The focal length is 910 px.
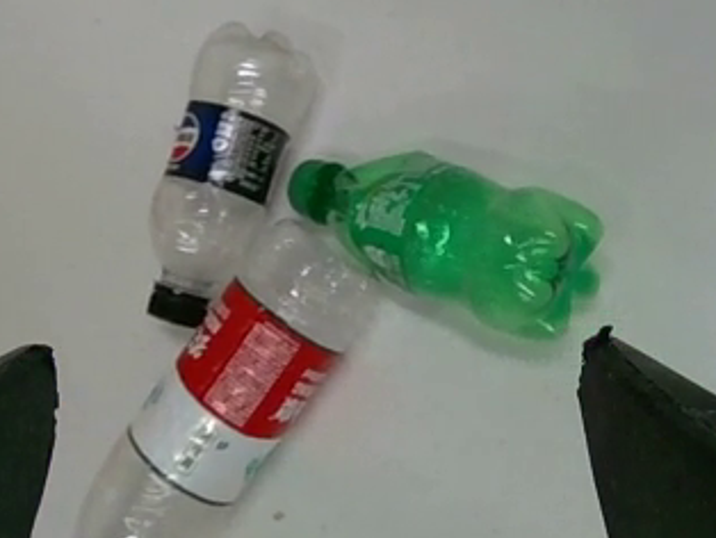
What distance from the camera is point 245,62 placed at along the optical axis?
44.6cm

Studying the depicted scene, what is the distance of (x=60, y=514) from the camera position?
49.6cm

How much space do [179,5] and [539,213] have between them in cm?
29.6

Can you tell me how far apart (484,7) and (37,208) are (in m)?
0.299

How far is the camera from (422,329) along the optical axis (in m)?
0.429

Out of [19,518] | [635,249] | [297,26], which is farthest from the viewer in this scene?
[297,26]

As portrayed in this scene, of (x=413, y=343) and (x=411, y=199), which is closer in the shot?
(x=411, y=199)

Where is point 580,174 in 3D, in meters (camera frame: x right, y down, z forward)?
(0.102, -0.044, 0.414)

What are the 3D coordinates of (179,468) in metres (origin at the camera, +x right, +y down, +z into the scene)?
(-0.080, 0.089, 0.402)

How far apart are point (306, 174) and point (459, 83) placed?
90 millimetres

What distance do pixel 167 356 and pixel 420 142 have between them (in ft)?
0.584

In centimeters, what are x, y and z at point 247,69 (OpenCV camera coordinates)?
(-5.5, -9.9, 44.5)

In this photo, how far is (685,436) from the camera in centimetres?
10.2

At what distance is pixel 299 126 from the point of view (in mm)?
477

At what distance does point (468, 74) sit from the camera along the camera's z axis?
451 millimetres

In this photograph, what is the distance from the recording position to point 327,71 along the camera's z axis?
1.605 ft

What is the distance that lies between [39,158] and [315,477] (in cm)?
28.2

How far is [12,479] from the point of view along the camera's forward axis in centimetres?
12.9

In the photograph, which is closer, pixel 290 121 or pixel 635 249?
pixel 635 249

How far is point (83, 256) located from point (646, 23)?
33.7 centimetres

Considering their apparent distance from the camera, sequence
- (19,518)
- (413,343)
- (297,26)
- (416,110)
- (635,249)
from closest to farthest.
(19,518) < (635,249) < (413,343) < (416,110) < (297,26)

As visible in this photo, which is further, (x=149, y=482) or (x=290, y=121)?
(x=290, y=121)

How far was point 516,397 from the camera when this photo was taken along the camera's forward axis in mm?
402
